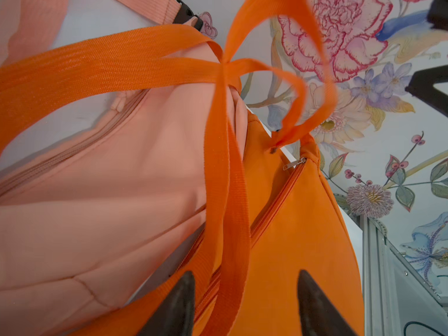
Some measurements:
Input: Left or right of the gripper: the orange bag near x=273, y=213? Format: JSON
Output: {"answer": "right"}
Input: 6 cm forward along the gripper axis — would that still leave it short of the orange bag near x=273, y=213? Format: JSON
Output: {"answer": true}
